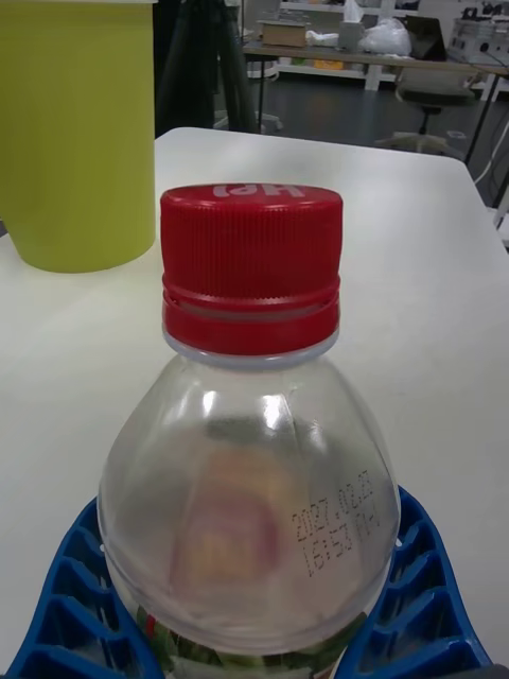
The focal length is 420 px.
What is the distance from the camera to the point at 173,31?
50.06 inches

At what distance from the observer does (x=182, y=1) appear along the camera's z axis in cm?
121.4

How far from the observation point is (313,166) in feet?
2.458

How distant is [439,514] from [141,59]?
0.423 metres

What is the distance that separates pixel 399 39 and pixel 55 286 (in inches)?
104.38

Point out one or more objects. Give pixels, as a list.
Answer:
- red ribbed screw cap (251, 265)

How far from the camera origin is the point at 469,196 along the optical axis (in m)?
0.664

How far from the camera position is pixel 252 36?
246.4 centimetres

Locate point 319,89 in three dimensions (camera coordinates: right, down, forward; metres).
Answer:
(0.812, -3.059, 5.017)

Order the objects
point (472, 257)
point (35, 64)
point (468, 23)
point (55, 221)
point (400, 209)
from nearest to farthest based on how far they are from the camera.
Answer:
point (35, 64) → point (55, 221) → point (472, 257) → point (400, 209) → point (468, 23)

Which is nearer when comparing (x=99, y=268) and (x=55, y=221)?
(x=55, y=221)

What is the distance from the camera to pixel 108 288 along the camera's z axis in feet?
1.389

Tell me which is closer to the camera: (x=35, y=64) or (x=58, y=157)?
(x=35, y=64)

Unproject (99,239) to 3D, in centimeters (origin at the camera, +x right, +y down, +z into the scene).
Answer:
(-15.8, -10.5, 42.6)

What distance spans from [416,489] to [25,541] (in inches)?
9.16

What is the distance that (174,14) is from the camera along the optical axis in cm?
126.0

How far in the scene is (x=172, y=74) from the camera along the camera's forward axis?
1290mm

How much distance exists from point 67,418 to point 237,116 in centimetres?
110.7
